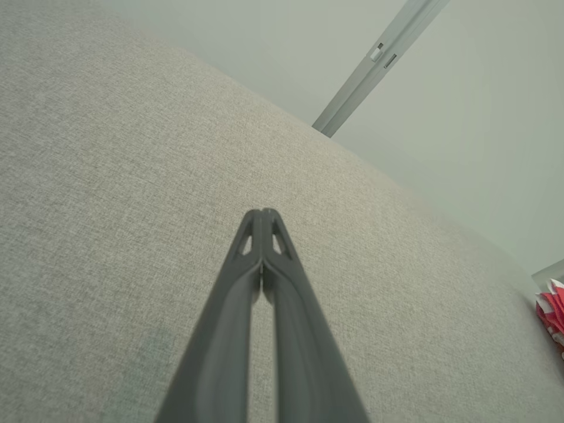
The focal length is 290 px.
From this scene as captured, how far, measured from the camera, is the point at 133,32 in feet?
1.064

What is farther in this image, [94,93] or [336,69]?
[336,69]

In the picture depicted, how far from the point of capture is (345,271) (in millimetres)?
252

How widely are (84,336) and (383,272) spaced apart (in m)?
0.246

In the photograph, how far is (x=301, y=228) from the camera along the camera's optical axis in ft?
0.836

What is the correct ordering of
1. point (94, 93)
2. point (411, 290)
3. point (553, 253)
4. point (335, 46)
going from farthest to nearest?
point (553, 253) → point (335, 46) → point (411, 290) → point (94, 93)

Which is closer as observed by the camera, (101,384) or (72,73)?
(101,384)

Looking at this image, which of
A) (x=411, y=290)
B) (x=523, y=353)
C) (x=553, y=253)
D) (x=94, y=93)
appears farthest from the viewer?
(x=553, y=253)

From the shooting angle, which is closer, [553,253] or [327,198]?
[327,198]

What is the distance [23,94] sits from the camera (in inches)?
6.99

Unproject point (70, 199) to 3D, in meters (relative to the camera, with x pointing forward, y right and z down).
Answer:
(0.155, -0.125, -0.007)

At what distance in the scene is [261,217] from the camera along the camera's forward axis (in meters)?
0.096

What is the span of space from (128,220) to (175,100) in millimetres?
155

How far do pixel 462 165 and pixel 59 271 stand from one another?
36.98 inches

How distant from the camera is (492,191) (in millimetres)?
876

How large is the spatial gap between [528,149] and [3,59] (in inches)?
41.23

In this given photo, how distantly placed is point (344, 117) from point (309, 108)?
9.8cm

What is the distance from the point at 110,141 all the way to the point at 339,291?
21.0cm

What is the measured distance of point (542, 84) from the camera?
0.676 meters

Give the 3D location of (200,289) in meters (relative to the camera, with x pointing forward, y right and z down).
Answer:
(0.171, -0.049, 0.048)

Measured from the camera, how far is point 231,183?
0.784 ft

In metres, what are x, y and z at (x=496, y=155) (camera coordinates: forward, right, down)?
(0.802, 0.574, -0.151)

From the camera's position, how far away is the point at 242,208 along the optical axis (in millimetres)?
230
